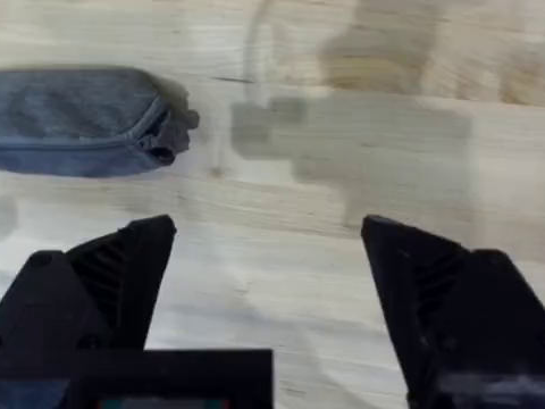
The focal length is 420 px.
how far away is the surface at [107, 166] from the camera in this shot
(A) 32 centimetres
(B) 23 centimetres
A
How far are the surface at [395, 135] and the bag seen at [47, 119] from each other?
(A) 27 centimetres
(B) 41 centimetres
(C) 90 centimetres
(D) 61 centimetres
A
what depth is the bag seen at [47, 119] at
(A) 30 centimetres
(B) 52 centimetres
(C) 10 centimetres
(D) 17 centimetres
A
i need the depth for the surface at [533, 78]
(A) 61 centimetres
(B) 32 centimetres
B
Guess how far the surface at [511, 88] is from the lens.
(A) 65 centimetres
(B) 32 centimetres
B
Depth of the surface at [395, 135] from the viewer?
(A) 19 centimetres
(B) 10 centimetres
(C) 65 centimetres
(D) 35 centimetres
D
